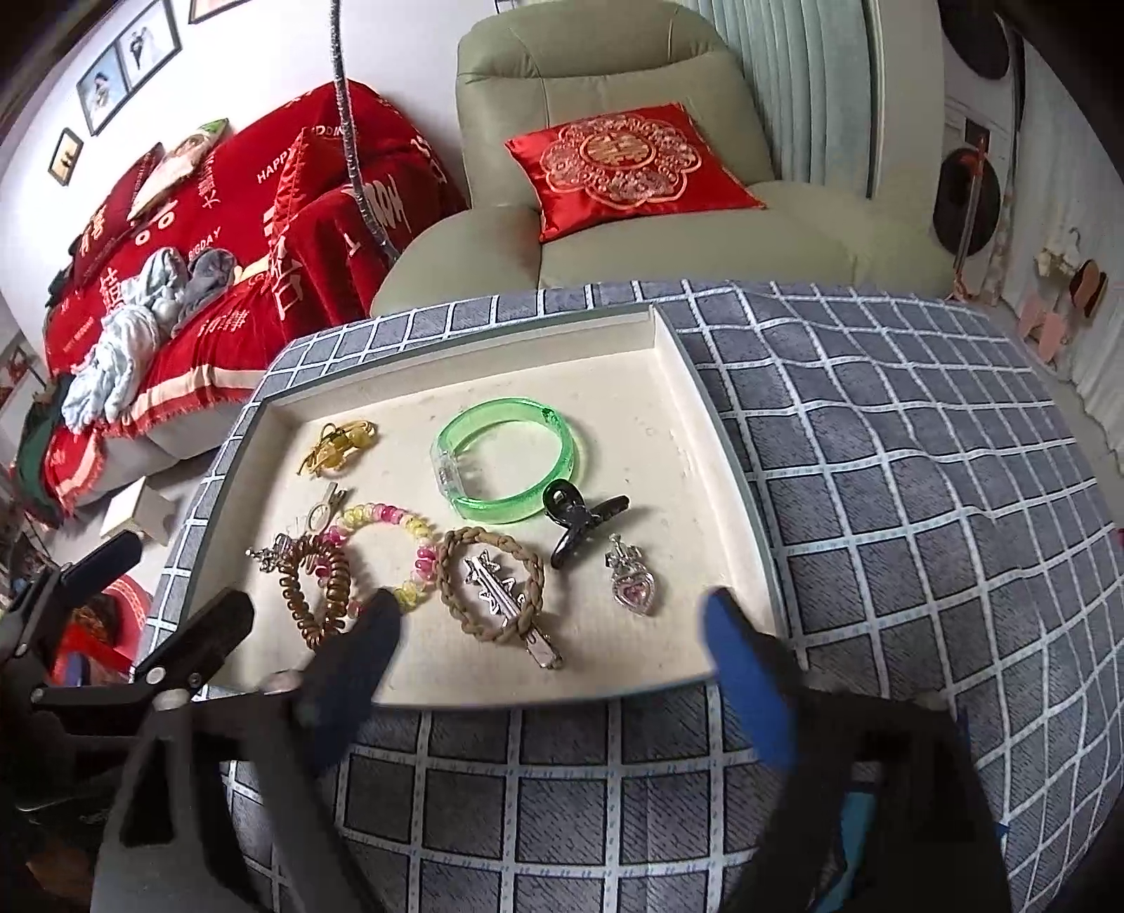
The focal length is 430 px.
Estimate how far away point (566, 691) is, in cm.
15.5
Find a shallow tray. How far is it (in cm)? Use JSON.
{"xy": [618, 372], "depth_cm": 25.7}
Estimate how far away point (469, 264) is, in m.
0.56
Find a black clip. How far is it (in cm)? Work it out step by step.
Pixel: (563, 502)
Endpoints: (547, 485), (590, 532)
Size in the image = √((590 - 547)² + (532 - 485)²) = 64 px
True size ≈ 2.7 cm
Distance from the camera = focal length · true size / size in the image = 430 · 2.7 / 64 = 18.1 cm
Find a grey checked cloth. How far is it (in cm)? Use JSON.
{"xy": [868, 498], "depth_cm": 17.7}
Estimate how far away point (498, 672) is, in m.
0.16
